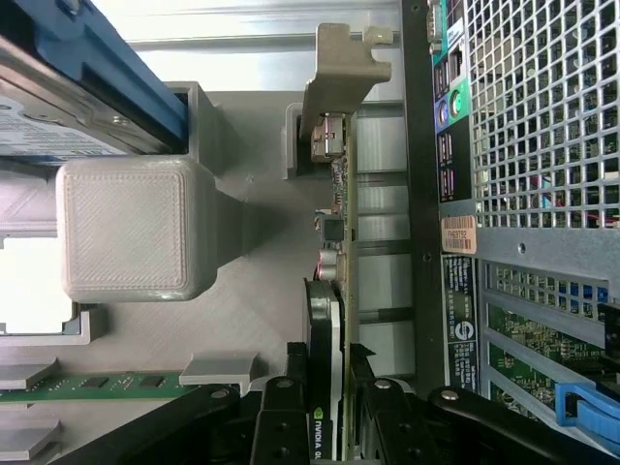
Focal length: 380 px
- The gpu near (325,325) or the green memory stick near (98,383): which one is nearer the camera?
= gpu
